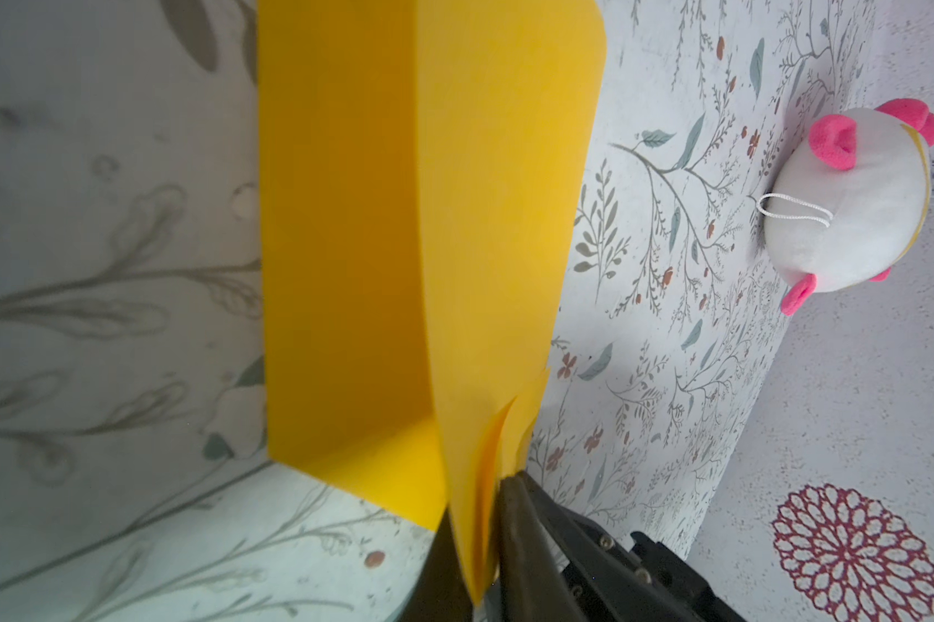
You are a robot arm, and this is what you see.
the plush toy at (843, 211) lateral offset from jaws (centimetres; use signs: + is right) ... 22.9
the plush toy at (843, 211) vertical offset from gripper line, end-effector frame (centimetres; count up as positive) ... 2.2
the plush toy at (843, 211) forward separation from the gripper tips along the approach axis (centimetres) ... 16.9
